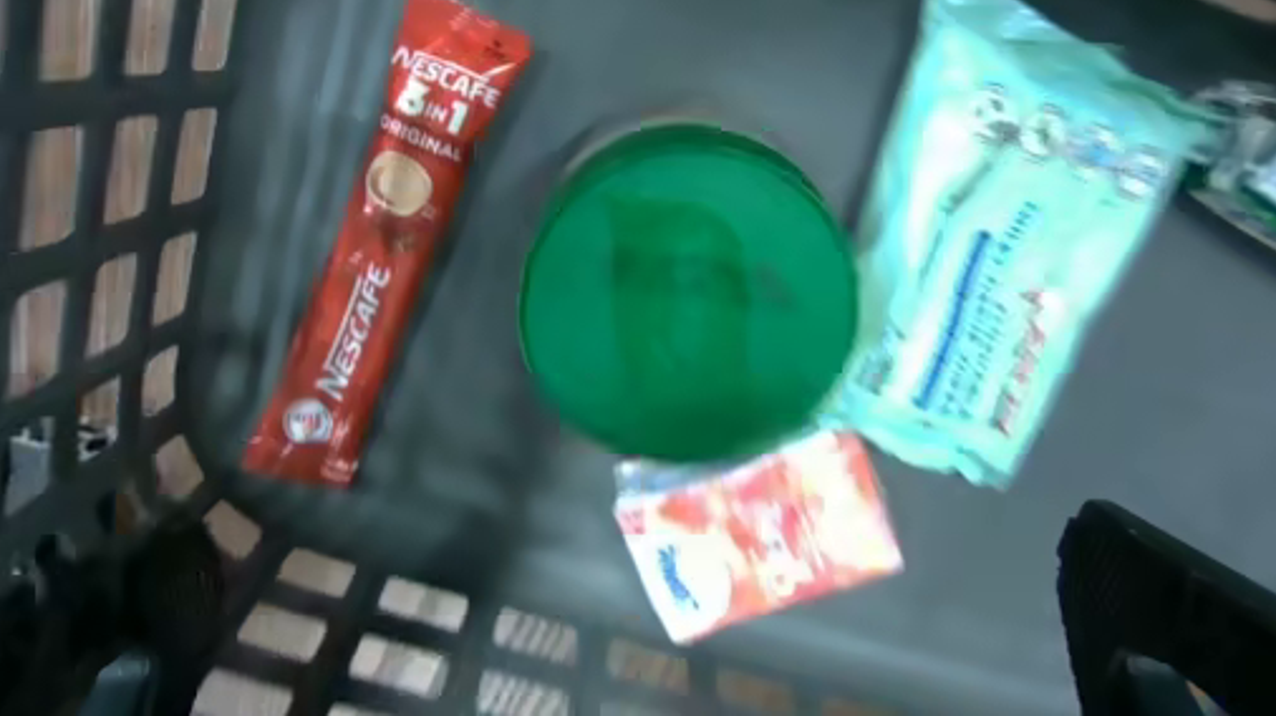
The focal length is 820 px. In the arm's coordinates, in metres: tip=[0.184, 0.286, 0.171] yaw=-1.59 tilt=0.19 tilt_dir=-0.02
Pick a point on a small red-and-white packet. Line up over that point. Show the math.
Small red-and-white packet: at (755, 535)
Spot straight below the gripper: (638, 330)
Gap right in the picture ≈ 0.037 m
Gap up in the picture ≈ -0.089 m
Picture right, in the arm's axes = (cos(yaw), sin(yaw)) = (cos(-1.59), sin(-1.59)) = (-0.019, -1.000)
Picture up, in the arm's axes = (-sin(yaw), cos(yaw)) = (1.000, -0.019)
Move = gap right · picture right + gap up · picture up = 0.037 · (-0.019, -1.000) + (-0.089) · (1.000, -0.019) = (-0.090, -0.035) m
Target = tip + move = (0.184, 0.286) + (-0.090, -0.035) = (0.094, 0.251) m
Length of the move = √((-0.090)² + (-0.035)²) = 0.097 m
Already lined up (within 0.02 m)? 0.097 ≥ 0.02, so no
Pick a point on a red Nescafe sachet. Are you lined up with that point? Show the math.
Red Nescafe sachet: at (384, 223)
Spot straight below the gripper: (638, 330)
Gap right in the picture ≈ -0.075 m
Gap up in the picture ≈ 0.006 m
Picture right, in the arm's axes = (cos(yaw), sin(yaw)) = (cos(-1.59), sin(-1.59)) = (-0.019, -1.000)
Picture up, in the arm's axes = (-sin(yaw), cos(yaw)) = (1.000, -0.019)
Move = gap right · picture right + gap up · picture up = -0.075 · (-0.019, -1.000) + 0.006 · (1.000, -0.019) = (0.007, 0.075) m
Target = tip + move = (0.184, 0.286) + (0.007, 0.075) = (0.191, 0.361) m
Length of the move = √(0.007² + 0.075²) = 0.075 m
Lined up (within 0.02 m)? 0.075 ≥ 0.02, so no
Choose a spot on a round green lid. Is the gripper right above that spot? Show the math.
Round green lid: at (689, 288)
Spot straight below the gripper: (638, 330)
Gap right in the picture ≈ 0.010 m
Gap up in the picture ≈ 0.009 m
Picture right, in the arm's axes = (cos(yaw), sin(yaw)) = (cos(-1.59), sin(-1.59)) = (-0.019, -1.000)
Picture up, in the arm's axes = (-sin(yaw), cos(yaw)) = (1.000, -0.019)
Move = gap right · picture right + gap up · picture up = 0.010 · (-0.019, -1.000) + 0.009 · (1.000, -0.019) = (0.009, -0.010) m
Target = tip + move = (0.184, 0.286) + (0.009, -0.010) = (0.193, 0.276) m
Length of the move = √(0.009² + (-0.010)²) = 0.013 m
Lined up (within 0.02 m)? 0.013 < 0.02, so yes
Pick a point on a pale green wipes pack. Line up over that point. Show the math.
Pale green wipes pack: at (1002, 260)
Spot straight below the gripper: (638, 330)
Gap right in the picture ≈ 0.101 m
Gap up in the picture ≈ -0.001 m
Picture right, in the arm's axes = (cos(yaw), sin(yaw)) = (cos(-1.59), sin(-1.59)) = (-0.019, -1.000)
Picture up, in the arm's axes = (-sin(yaw), cos(yaw)) = (1.000, -0.019)
Move = gap right · picture right + gap up · picture up = 0.101 · (-0.019, -1.000) + (-0.001) · (1.000, -0.019) = (-0.003, -0.101) m
Target = tip + move = (0.184, 0.286) + (-0.003, -0.101) = (0.181, 0.185) m
Length of the move = √((-0.003)² + (-0.101)²) = 0.101 m
Already lined up (within 0.02 m)? 0.101 ≥ 0.02, so no
